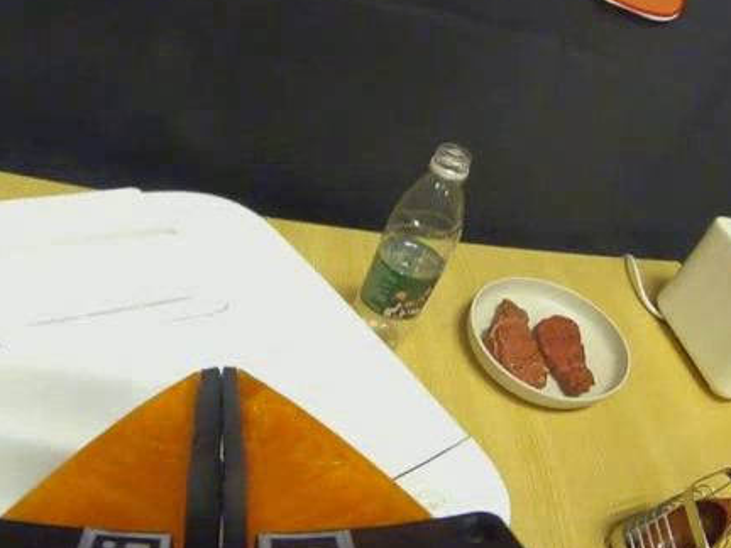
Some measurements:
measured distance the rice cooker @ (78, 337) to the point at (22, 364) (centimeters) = 3
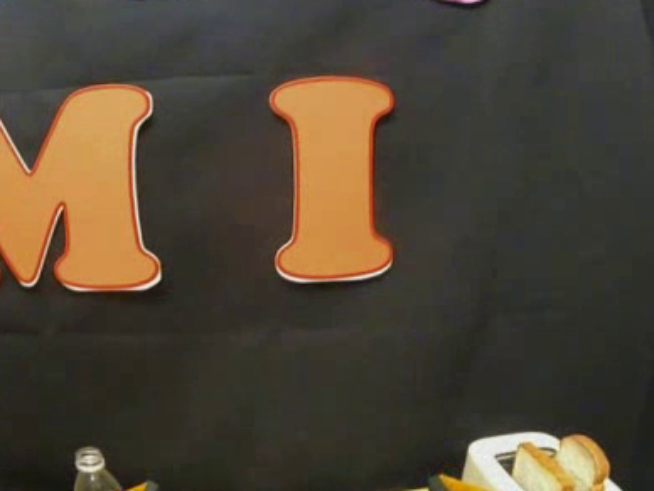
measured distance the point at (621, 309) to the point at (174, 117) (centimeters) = 75
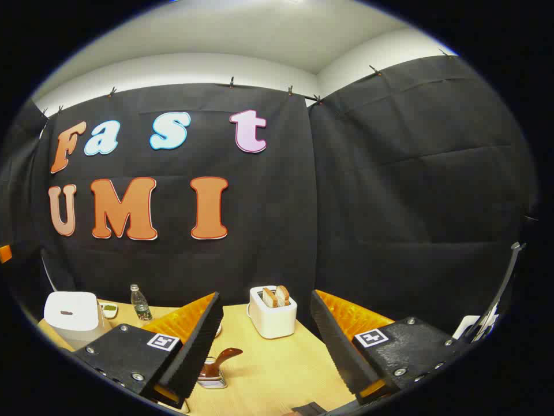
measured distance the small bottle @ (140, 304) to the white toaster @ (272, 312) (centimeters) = 44
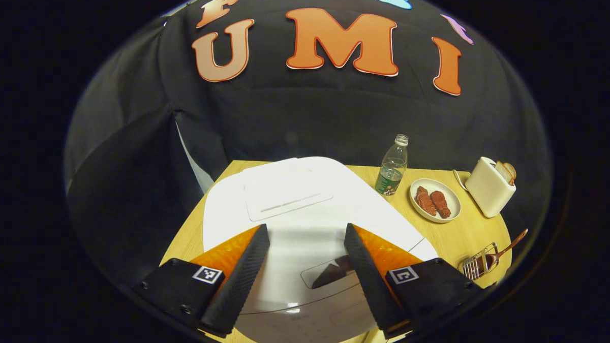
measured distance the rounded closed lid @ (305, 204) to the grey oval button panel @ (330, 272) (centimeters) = 9
